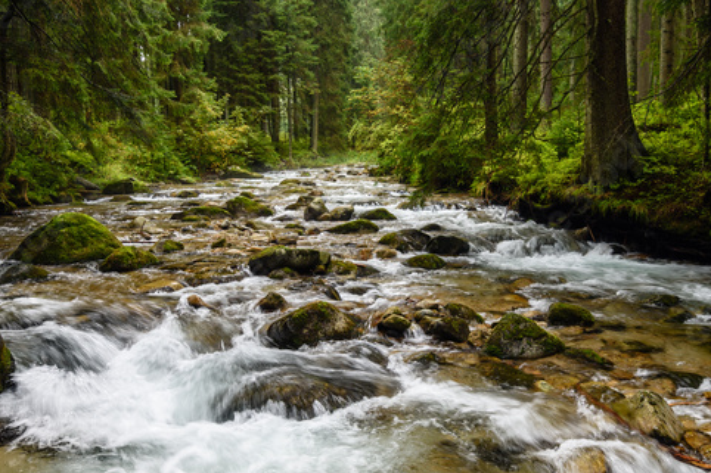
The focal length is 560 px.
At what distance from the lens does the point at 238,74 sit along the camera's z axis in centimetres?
2977

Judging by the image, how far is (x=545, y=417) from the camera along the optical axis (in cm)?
409

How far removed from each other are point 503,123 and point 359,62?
37.7m

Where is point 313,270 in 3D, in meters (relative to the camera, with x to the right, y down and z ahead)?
(-0.59, 0.54, 8.62)

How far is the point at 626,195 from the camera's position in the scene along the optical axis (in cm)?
922

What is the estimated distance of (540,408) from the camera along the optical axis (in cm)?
420

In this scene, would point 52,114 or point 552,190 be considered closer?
point 552,190

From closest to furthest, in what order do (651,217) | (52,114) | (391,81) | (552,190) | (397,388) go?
(397,388)
(651,217)
(552,190)
(52,114)
(391,81)

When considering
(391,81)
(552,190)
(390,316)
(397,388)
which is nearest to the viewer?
(397,388)

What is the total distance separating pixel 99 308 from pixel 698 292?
7.35 m

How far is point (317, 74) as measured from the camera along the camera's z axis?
36.2 metres

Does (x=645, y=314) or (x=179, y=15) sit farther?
(x=179, y=15)

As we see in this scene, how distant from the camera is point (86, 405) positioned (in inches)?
184

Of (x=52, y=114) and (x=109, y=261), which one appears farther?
(x=52, y=114)

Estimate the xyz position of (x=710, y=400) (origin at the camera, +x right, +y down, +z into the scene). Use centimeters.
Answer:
(281, 130, 419)

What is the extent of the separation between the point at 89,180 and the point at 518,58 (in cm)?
1411

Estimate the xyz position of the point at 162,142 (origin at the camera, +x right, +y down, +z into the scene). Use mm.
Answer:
(-3997, -1956, 12417)

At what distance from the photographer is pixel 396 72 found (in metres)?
28.1

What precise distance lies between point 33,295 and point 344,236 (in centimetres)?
585

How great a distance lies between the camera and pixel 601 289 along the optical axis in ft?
24.3

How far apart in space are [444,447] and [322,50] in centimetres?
3394

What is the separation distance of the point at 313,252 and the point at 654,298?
4827 millimetres

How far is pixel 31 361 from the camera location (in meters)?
5.19
